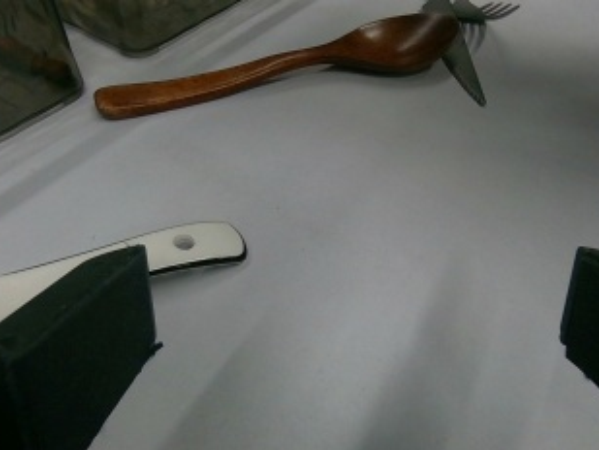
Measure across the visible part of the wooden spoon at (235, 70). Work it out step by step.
Physical span ~ 17.3 cm
Endpoints: (96, 93), (454, 36)
Span in pixels = sqrt((454 - 96)**2 + (93 - 36)**2) = 363 px
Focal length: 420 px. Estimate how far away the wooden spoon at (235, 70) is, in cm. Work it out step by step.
Depth = focal length * physical span / span in pixels = 420 * 17.3 / 363 = 20.0 cm
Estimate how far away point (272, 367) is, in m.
0.12
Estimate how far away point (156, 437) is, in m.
0.11
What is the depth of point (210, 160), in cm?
16.7
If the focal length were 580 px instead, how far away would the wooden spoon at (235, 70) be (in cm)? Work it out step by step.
Depth = focal length * physical span / span in pixels = 580 * 17.3 / 363 = 27.6 cm
